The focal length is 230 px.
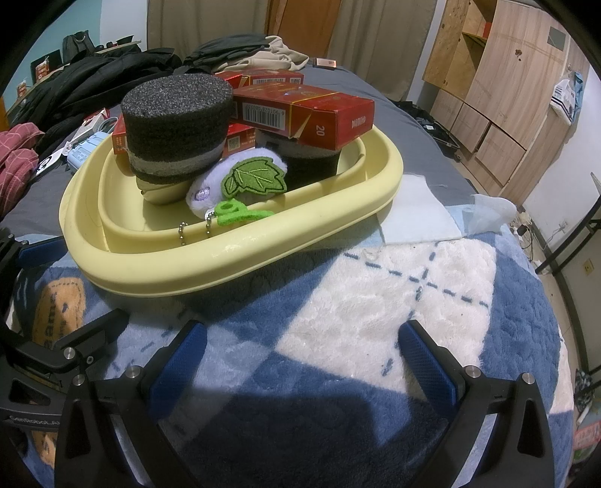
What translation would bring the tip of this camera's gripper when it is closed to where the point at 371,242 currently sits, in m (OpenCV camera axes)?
(0.045, -0.045, 0.021)

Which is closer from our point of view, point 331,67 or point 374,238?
point 374,238

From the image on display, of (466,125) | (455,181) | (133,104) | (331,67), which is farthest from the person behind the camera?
(466,125)

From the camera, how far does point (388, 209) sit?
0.556 ft

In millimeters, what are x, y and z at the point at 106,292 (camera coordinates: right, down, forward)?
(-116, 22, 102)

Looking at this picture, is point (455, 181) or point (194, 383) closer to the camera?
point (194, 383)

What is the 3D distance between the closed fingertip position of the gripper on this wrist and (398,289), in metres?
0.06

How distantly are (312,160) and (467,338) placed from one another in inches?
5.80

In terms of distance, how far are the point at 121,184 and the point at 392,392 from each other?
260mm

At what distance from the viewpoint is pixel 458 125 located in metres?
1.29

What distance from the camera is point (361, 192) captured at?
13.2cm

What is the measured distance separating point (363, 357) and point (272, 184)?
10.2 cm

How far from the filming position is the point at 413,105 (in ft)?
4.96

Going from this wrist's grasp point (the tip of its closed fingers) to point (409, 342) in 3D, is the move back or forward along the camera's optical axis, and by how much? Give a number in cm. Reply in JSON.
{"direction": "back", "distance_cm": 2.8}

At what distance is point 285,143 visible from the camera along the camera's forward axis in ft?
0.43

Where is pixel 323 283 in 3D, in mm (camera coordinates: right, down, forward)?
(12, 15, 131)

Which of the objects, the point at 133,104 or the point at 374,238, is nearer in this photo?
the point at 133,104

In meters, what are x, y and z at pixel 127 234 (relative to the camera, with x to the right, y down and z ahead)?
(-0.100, -0.012, 0.106)

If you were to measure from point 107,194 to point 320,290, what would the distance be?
18.9 centimetres

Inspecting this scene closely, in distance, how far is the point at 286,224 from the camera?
0.11 m

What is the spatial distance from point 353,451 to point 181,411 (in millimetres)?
84

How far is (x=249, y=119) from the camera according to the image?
12.2 cm

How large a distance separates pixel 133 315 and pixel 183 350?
0.171 feet

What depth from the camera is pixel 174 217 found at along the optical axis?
15.1 centimetres

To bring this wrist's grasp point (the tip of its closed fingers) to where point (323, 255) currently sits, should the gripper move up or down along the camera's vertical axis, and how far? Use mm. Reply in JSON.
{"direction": "up", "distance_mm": 37}

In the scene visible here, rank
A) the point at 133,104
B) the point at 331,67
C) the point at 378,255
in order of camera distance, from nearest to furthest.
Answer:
the point at 133,104
the point at 378,255
the point at 331,67

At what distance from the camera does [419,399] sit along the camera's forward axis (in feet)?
0.31
